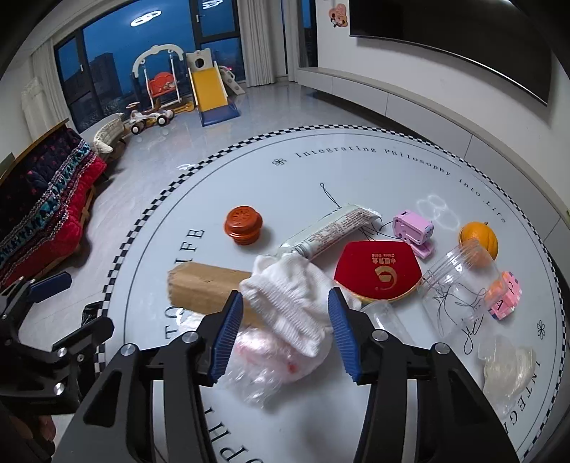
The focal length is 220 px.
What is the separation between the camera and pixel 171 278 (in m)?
0.161

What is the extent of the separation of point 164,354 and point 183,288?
0.103 m

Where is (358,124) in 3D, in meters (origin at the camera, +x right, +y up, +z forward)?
(0.578, 0.929, 1.514)

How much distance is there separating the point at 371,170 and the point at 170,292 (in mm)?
342

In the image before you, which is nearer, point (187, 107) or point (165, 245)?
point (165, 245)

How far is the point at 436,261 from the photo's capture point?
0.720 feet

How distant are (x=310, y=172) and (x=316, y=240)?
170mm

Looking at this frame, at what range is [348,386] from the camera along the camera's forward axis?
148mm

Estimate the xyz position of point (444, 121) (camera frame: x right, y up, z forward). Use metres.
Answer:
(0.875, 0.657, 0.836)

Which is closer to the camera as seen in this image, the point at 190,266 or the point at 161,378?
the point at 161,378

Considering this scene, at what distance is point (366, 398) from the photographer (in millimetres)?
139

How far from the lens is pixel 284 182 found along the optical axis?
0.326 m

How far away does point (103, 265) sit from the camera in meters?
0.750

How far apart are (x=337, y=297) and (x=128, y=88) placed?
11.635ft

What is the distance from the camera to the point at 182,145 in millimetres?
1461

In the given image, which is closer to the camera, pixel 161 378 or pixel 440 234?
pixel 161 378

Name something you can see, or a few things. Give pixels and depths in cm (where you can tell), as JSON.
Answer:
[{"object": "round printed table", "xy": [321, 167], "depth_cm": 34.8}, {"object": "red-cushioned sofa", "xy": [43, 221]}, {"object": "wall television", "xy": [456, 39]}]

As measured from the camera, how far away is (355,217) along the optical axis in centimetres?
23.1
